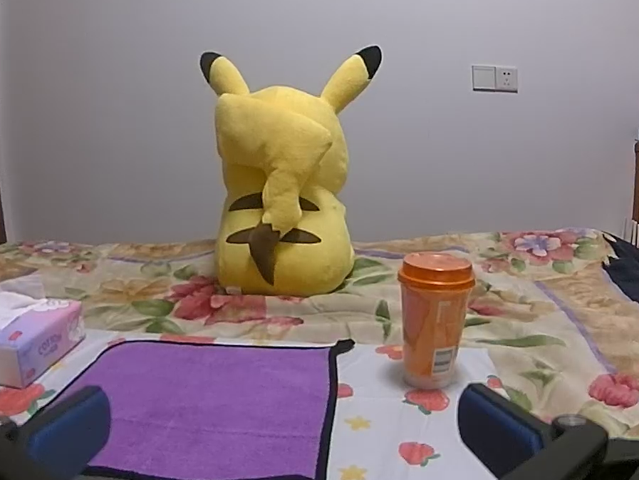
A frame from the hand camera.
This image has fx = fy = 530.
Prompt: Using a depth slice that isolates whichever of the yellow plush toy and the orange cup is nearer, would the slice exclude the orange cup? Format: JSON
Response: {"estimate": "no"}

Prompt: To crop the yellow plush toy out of the photo while keeping the orange cup, which edge should you trim from: bottom or top? Format: JSON
Response: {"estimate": "top"}

Prompt: If someone pokes the left side of the yellow plush toy from the camera's perspective, does it slide farther or closer with respect to the orange cup? Format: JSON
Response: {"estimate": "closer"}

Prompt: To check whether a tray fits between them, you run a ruler from the yellow plush toy toward the orange cup. Which way in the picture does it point, left or right? Format: JSON
Response: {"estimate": "right"}

Prompt: If the robot turned its wrist camera as little as possible so that the pink tissue box seen at <13, 356> just slipped out of view, would it turn left or right? Format: JSON
Response: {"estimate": "right"}

Prompt: Ranking the objects by how close they appear to the image's bottom edge, closest first, does the yellow plush toy rank above the orange cup? Format: JSON
Response: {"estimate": "no"}

